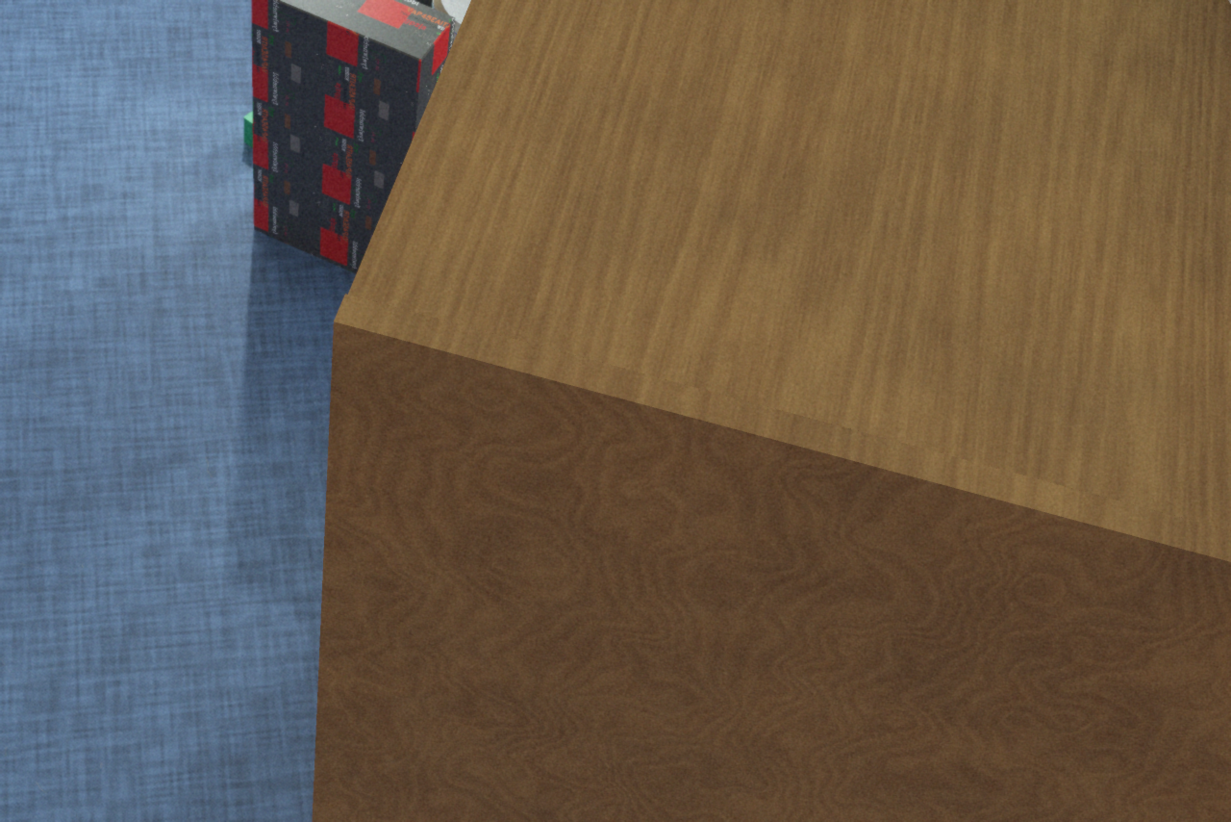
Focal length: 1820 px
Operator: Is point <432, 228> in front of the box @ <337, 115>, as seen from the camera? Yes or no?
Robot: yes
Operator: Which is nearest the camera out of point <384, 129> and point <467, 401>?
Robot: point <467, 401>
Operator: I need to know if point <364, 210> is closer than 260 centimetres to the camera. Yes or no?
Robot: yes
Operator: i need the depth for point <375, 148>
[centimeters] A rough figure will do. Say it as you would aloud.
Robot: ninety-eight centimetres
Operator: the depth at point <461, 19>, in centimeters? A rough figure will do. Say it as you would aloud.
Robot: one hundred five centimetres
Operator: Report the point-to-point distance between point <1105, 259> and the box @ <337, 115>. [centimeters] A rough figure will do. Say it as you would aloud.
Robot: sixty centimetres
Operator: What's the z-distance of point <1105, 259> from the camera, in centimeters? A rough figure will do. Say it as you would aloud.
Robot: forty-six centimetres
